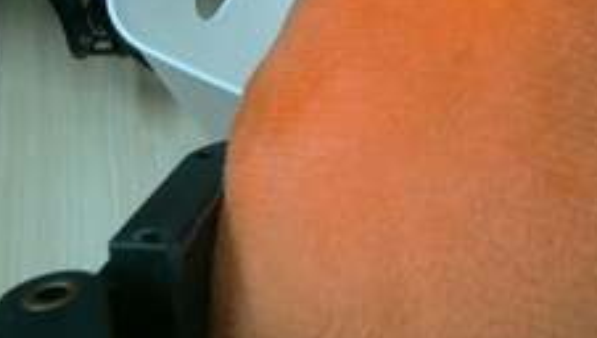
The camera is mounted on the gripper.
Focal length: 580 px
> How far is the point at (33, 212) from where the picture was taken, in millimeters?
343 mm, roughly.
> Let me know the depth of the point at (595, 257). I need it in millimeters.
Roughly 61 mm from the viewpoint.
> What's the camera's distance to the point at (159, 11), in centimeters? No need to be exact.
23 cm from the camera.
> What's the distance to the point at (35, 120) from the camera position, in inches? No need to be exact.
I'd estimate 15 in.
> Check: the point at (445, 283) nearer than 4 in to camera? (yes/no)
Yes
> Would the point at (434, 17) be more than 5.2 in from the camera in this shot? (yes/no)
No
